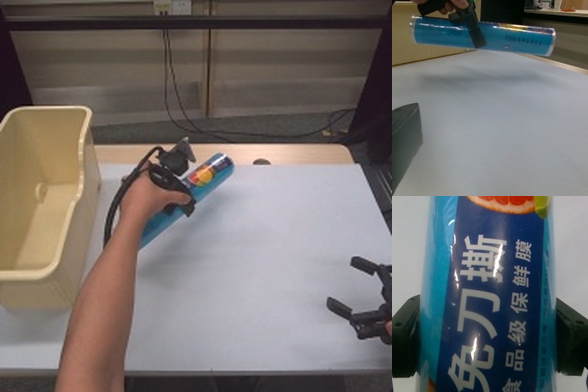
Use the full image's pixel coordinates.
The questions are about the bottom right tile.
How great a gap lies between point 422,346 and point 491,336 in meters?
0.029

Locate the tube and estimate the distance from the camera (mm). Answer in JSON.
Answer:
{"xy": [487, 278], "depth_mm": 62}

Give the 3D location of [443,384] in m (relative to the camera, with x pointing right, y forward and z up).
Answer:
(-0.016, 0.060, -0.032)

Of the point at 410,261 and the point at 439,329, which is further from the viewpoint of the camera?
the point at 410,261

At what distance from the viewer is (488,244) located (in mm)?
64

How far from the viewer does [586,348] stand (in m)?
0.076

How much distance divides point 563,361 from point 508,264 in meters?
0.047

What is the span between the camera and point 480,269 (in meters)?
0.063

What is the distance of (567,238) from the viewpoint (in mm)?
195

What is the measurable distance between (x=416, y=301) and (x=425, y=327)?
2.5 cm

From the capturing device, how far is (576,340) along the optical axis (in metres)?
0.074

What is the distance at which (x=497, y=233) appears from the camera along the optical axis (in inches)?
2.54

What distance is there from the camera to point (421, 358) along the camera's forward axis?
6.8 centimetres

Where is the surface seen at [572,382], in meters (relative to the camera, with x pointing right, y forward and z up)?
(0.083, 0.193, -0.090)

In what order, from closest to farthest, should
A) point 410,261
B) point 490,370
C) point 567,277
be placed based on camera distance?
point 490,370 → point 410,261 → point 567,277

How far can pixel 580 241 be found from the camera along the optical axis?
0.650ft

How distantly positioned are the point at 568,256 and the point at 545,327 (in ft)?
0.486

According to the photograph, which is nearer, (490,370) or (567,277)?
(490,370)
